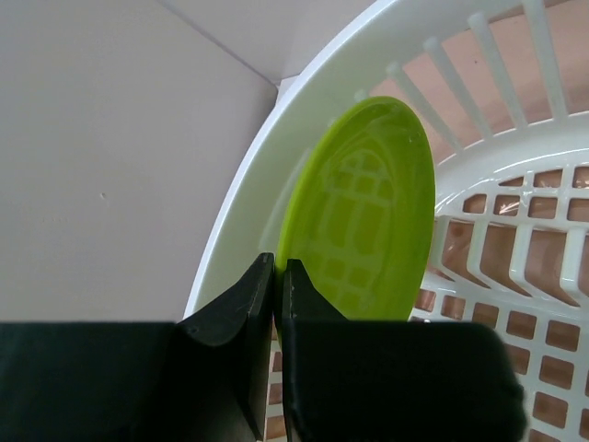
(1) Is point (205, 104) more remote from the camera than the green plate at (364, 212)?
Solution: yep
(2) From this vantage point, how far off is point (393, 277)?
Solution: 0.219 m
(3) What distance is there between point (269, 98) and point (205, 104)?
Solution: 0.105 m
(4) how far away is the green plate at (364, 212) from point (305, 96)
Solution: 0.071 m
